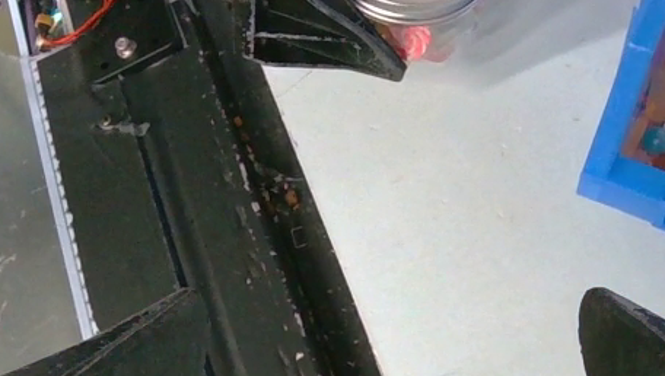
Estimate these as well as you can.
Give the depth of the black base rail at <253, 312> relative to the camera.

around 0.365 metres

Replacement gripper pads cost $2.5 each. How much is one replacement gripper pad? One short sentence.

One replacement gripper pad costs $2.5.

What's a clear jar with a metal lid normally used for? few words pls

Storing food or small items

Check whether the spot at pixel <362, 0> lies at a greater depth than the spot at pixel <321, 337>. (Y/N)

N

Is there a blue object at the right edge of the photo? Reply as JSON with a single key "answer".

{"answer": "yes"}

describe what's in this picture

A close view of a worn black rail or channel beside a white surface, with a clear jar holding something red and pink at the top, part of a blue bin at the right, and black gripper fingers at the edges.

